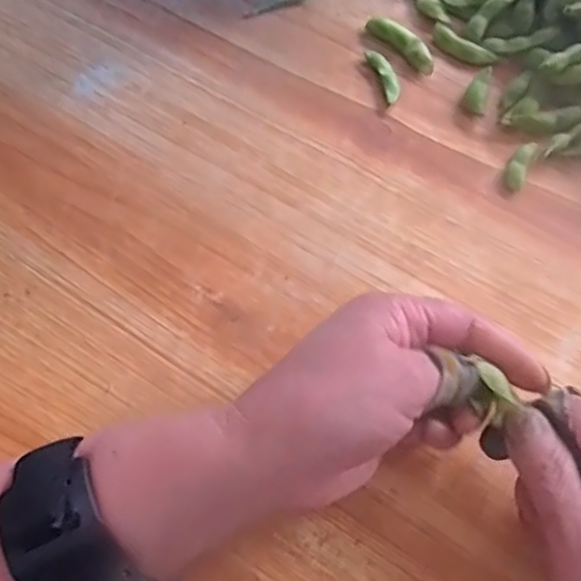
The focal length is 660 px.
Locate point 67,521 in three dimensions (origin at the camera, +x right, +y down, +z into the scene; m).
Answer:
(-0.079, 0.082, 0.236)

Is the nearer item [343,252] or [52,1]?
[343,252]

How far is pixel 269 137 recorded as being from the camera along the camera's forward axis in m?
0.393

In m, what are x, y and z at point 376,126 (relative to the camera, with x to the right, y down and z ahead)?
(0.052, -0.100, 0.400)

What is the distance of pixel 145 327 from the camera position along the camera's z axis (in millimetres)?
342

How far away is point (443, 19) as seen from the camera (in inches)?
16.94

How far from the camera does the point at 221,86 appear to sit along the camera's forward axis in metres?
0.413

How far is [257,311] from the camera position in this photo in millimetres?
349

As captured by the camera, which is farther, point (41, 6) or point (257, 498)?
point (41, 6)

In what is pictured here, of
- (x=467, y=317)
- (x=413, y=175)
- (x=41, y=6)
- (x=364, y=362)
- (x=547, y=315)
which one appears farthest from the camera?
(x=41, y=6)

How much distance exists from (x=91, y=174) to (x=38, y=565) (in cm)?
22.0

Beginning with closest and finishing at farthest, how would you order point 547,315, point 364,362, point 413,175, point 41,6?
point 364,362 → point 547,315 → point 413,175 → point 41,6

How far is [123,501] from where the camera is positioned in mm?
243

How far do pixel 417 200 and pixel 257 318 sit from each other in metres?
0.116

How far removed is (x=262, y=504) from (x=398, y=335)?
0.285 ft

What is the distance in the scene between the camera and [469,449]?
32.0 cm

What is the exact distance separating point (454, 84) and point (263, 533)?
0.292 m

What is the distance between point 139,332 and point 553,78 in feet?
0.927

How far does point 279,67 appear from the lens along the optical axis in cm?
41.7

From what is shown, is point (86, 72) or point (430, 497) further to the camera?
point (86, 72)

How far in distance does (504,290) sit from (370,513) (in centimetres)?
13.8

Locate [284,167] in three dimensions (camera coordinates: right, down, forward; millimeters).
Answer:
(-3, -72, 385)

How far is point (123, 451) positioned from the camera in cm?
25.2
